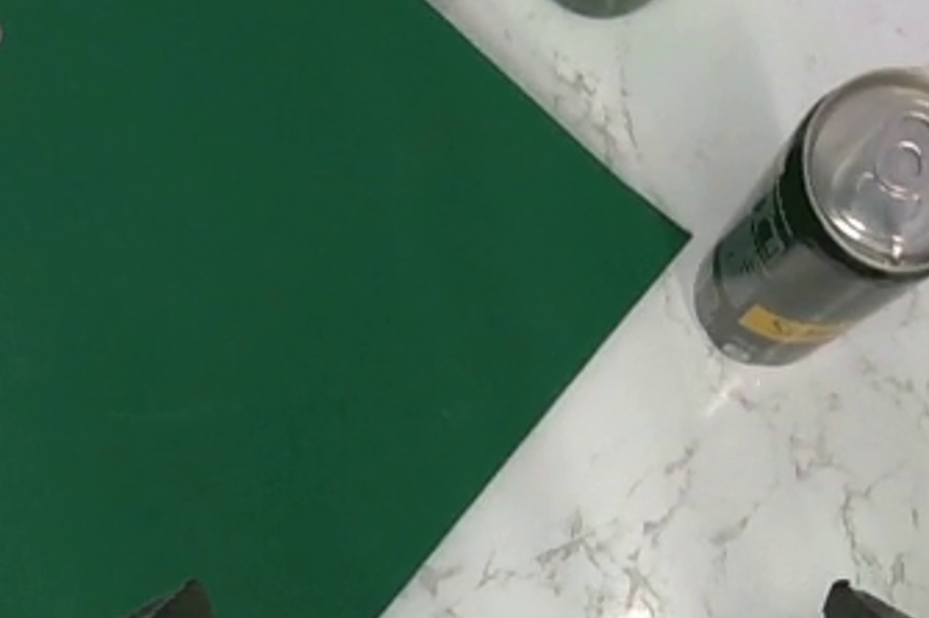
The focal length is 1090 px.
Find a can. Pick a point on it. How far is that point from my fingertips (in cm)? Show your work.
Where the fingertips would meet: pixel (510, 617), depth ≈ 14.9 cm
Can: pixel (877, 198), depth ≈ 28.1 cm
Ahead = object depth − fingertip depth = 28.1 − 14.9 = 13.2 cm
Right of the fingertips ≈ 9.4 cm
Down from the fingertips ≈ -9.0 cm
Distance = √(ahead² + right² + down²) = √(13.2² + 9.4² + (-9.0)²) = 18.5 cm
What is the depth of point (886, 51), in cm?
43.7
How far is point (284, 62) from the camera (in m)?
0.39
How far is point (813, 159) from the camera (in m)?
0.28
